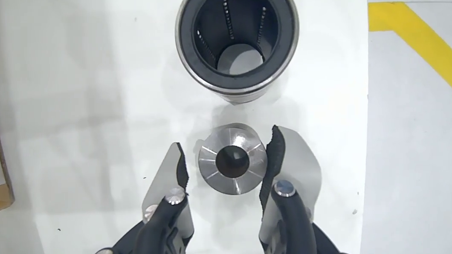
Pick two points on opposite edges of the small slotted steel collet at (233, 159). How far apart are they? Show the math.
Physical size ~ 3.6 cm
Opposite edges: (198, 159), (266, 159)
Size in pixels = 266 - 198 = 68 px
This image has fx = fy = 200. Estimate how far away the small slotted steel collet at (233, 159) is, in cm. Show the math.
Distance = focal length * physical size / size in pixels = 200 * 3.6 / 68 = 10.6 cm
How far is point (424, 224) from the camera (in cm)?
69.3
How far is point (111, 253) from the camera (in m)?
0.072
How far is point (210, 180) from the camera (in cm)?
10.9
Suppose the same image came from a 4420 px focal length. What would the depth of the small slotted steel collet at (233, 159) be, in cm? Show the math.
Distance = focal length * physical size / size in pixels = 4420 * 3.6 / 68 = 234.0 cm
